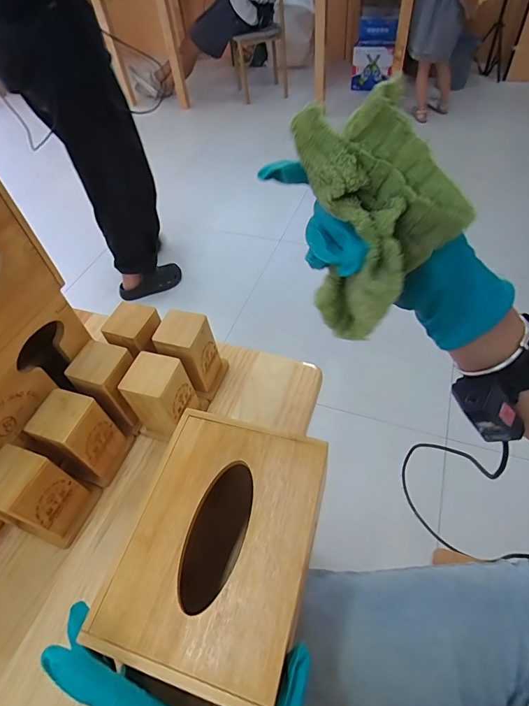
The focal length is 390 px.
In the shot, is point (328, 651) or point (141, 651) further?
point (328, 651)

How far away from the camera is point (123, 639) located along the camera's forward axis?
0.232 meters

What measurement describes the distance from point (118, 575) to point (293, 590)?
0.362 feet

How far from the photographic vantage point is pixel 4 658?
30.3 centimetres

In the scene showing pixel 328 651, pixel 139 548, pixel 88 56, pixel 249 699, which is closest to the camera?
pixel 249 699

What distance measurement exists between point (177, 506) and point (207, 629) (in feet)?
0.244

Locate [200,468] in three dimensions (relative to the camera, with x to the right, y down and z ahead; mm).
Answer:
(-46, 84, 290)

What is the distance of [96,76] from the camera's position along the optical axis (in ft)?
3.248

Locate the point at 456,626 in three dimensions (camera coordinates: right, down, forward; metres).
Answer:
(0.180, 0.255, 0.370)

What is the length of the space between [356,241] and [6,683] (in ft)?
1.299

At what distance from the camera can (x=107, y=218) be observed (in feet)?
4.310

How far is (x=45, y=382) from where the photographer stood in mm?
350

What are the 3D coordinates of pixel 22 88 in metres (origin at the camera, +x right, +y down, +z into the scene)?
(-0.637, -0.699, 1.022)

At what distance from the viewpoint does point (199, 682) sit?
21.8 cm

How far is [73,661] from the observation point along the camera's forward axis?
0.214 m

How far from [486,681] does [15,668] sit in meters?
0.391

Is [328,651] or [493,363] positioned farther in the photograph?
[328,651]

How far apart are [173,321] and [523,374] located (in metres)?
0.308

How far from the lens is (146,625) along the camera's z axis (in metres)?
0.235

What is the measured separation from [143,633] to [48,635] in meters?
0.125

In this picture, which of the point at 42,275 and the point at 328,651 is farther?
the point at 328,651

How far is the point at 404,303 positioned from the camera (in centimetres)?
28.5

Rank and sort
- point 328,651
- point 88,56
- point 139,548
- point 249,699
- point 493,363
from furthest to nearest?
point 88,56 > point 328,651 > point 493,363 > point 139,548 > point 249,699
